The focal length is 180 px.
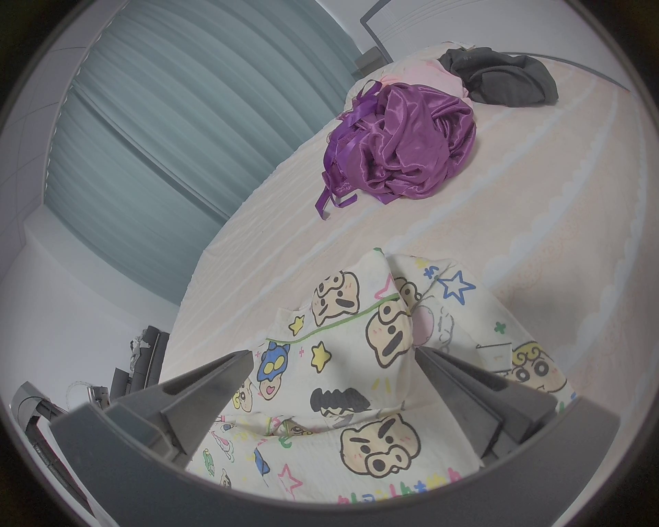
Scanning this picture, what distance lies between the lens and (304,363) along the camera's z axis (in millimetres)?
134

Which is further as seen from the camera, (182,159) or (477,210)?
(182,159)

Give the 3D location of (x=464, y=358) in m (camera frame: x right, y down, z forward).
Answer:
(0.084, 0.058, 0.085)

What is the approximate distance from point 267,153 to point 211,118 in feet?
1.665

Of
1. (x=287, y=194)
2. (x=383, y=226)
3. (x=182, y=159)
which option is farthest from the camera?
(x=182, y=159)

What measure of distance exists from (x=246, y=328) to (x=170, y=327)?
7.956 ft

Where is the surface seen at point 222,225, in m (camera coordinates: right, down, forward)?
(-0.963, -0.353, 1.447)

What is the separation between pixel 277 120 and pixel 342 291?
1444 mm

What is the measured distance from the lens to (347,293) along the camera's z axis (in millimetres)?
131

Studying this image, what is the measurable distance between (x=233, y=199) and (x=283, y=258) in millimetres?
1382

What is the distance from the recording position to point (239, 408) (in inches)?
5.66

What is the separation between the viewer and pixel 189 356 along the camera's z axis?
0.379 metres

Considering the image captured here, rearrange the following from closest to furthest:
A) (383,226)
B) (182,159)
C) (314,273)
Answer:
(383,226) < (314,273) < (182,159)

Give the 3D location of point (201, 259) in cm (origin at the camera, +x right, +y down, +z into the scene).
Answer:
(-93.4, -3.4, 113.3)

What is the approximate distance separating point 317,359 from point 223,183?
5.141 feet

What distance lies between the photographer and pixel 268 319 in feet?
0.758

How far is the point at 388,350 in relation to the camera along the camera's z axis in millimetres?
94

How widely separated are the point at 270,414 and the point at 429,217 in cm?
23.7

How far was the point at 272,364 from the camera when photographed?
0.498 feet

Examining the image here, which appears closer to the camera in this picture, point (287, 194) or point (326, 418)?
point (326, 418)

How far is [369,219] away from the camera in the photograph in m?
0.211

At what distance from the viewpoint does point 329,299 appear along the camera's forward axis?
0.140 m

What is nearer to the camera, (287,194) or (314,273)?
(314,273)
